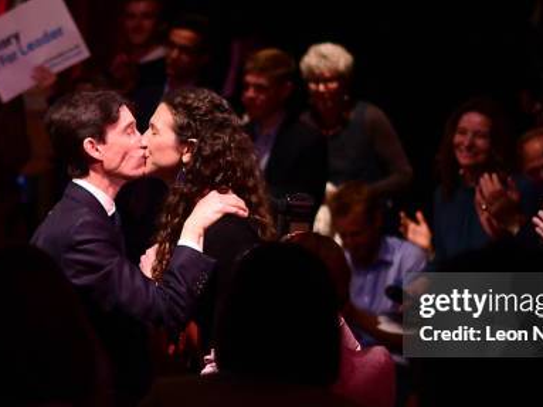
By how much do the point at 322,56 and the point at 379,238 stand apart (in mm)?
1404

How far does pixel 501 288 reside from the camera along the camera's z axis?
13.8 ft

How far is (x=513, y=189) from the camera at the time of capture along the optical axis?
375 inches

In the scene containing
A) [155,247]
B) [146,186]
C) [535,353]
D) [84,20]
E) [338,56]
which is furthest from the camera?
[84,20]

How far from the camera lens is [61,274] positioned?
4361 mm

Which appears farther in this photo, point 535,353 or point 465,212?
point 465,212

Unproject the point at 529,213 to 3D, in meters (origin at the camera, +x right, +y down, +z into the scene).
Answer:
(0.82, 0.03, 9.45)

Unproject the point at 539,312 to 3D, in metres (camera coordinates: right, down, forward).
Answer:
(0.56, 0.23, 6.21)

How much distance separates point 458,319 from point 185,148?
2.44 ft

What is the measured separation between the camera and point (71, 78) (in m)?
12.1

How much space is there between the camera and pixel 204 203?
641 centimetres

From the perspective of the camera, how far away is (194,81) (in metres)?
11.0

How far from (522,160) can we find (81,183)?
4.60 m

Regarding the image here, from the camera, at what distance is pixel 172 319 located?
6.18 metres

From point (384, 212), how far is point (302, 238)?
509cm

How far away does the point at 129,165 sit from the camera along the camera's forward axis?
6460 mm

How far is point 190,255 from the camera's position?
615 centimetres

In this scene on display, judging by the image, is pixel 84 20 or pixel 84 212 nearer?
pixel 84 212

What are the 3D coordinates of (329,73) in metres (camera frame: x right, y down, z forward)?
(0.21, -0.48, 10.80)

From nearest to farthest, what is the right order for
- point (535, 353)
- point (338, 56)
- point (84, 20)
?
point (535, 353) → point (338, 56) → point (84, 20)

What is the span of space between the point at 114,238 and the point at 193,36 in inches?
184

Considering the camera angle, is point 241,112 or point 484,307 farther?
point 241,112

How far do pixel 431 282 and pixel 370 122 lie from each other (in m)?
3.79
